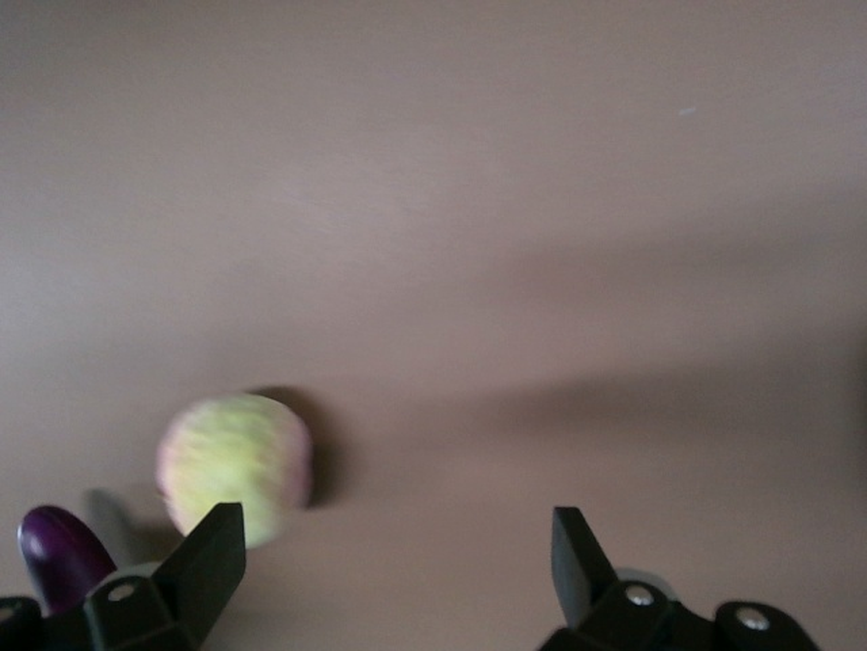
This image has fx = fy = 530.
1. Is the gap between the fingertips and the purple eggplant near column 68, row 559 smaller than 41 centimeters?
Yes.
